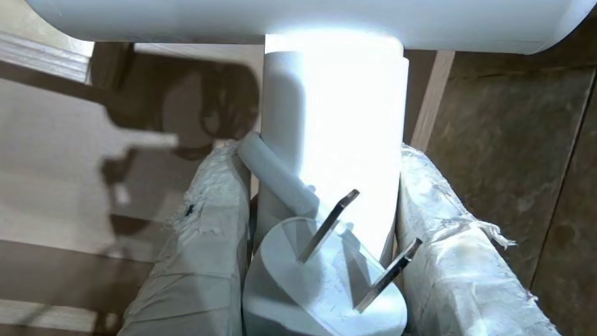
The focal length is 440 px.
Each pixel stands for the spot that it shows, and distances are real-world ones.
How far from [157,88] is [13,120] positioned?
0.13 m

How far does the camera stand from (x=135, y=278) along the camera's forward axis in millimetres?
415

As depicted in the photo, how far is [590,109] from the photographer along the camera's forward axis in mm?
379

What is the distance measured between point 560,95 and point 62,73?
16.46 inches

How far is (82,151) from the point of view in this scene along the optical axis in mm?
411

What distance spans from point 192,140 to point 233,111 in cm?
5.2

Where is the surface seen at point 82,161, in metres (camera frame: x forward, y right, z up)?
(0.412, -0.207, 0.006)

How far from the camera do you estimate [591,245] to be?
351mm

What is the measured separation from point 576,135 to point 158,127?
1.254 ft

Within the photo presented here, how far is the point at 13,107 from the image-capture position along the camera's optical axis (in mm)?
386

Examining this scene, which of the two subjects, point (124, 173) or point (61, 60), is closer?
point (61, 60)

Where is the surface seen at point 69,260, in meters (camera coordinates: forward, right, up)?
(0.399, -0.215, -0.087)

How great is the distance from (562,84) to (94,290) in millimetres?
458

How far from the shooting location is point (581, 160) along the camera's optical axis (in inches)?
14.79

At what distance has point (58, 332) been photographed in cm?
31.9

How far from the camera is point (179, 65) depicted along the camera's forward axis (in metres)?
0.43

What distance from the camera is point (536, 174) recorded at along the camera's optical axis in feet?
1.35

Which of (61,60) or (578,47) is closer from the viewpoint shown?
(61,60)

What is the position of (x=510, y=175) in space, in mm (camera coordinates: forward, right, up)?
(440, 210, -8)

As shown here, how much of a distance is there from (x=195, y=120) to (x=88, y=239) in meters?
0.16
